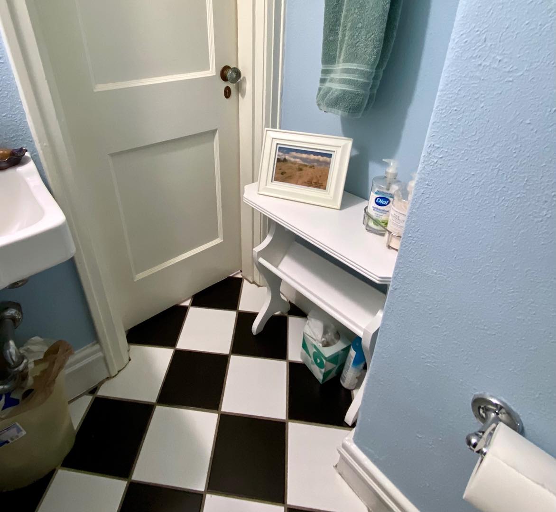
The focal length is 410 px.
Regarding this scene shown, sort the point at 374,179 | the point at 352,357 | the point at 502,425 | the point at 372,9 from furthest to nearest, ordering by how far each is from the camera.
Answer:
1. the point at 352,357
2. the point at 374,179
3. the point at 372,9
4. the point at 502,425

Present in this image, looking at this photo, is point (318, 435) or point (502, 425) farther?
point (318, 435)

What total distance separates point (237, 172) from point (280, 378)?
0.80m

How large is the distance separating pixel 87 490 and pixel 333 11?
4.67ft

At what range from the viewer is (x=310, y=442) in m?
1.26

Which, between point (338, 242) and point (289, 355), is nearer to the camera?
point (338, 242)

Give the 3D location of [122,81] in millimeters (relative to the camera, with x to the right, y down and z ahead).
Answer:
(-447, -501, 1186)

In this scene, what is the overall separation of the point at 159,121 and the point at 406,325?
98cm

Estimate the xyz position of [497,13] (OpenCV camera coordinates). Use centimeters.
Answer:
(26, -28, 48)

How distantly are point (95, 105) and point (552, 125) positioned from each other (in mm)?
1105

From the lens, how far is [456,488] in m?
0.84

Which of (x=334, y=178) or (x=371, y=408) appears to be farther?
(x=334, y=178)

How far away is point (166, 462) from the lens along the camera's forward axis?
3.94ft

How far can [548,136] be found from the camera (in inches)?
19.2

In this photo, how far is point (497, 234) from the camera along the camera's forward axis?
0.58 metres

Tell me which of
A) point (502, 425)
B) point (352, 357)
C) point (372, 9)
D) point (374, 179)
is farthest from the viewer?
point (352, 357)

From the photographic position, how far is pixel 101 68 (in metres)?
1.13

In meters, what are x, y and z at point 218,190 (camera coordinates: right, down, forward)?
(-0.23, -0.26, 1.61)

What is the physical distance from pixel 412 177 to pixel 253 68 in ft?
2.22

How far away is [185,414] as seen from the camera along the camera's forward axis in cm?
133

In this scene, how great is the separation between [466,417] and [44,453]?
1.06 m

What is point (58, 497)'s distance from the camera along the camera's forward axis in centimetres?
112

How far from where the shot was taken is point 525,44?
1.54 ft
